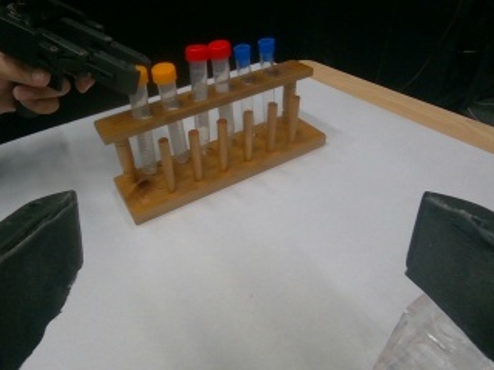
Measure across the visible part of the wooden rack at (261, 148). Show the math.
Real size ≈ 19.5 cm
Edge pixels: (124, 170), (298, 107)
Size in pixels = sqrt((298 - 124)^2 + (170 - 107)^2) = 185 px
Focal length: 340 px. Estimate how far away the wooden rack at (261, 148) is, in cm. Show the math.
Depth = focal length * real size / size in pixels = 340 * 19.5 / 185 = 35.8 cm
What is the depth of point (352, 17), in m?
1.41
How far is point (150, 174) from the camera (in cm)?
36.1
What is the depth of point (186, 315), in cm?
24.9
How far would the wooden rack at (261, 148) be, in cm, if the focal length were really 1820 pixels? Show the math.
Depth = focal length * real size / size in pixels = 1820 * 19.5 / 185 = 191.8 cm
